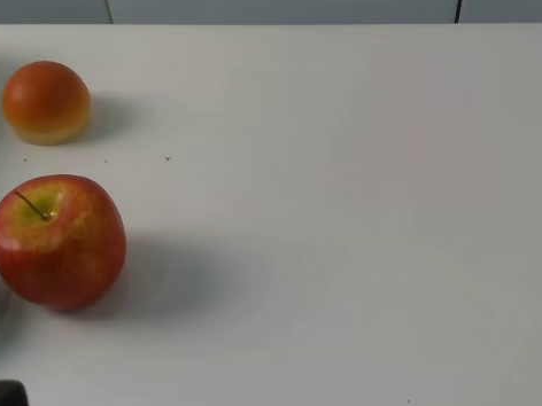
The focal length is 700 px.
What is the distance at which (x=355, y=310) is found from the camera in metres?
0.434

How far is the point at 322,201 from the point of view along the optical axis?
0.496 metres

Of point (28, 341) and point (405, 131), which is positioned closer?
point (28, 341)

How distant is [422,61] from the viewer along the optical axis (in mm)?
598

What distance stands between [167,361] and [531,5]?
0.557 metres

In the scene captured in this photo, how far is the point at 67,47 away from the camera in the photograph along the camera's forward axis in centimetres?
63.8

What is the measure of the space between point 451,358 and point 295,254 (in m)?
0.120

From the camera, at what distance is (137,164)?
0.526m

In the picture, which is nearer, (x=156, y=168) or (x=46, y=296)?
(x=46, y=296)

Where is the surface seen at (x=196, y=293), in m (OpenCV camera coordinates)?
(-0.047, 0.058, 0.447)

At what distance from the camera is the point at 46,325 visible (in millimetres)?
435

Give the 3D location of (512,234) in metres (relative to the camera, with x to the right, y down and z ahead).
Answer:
(0.163, 0.021, 0.470)

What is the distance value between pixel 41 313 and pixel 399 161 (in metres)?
0.270

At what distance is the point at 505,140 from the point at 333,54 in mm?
167

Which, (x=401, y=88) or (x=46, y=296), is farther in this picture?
(x=401, y=88)

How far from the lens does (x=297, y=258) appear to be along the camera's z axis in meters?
0.462

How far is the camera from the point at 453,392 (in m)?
0.396

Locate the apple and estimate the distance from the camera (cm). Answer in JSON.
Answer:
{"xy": [59, 243], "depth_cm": 40.2}
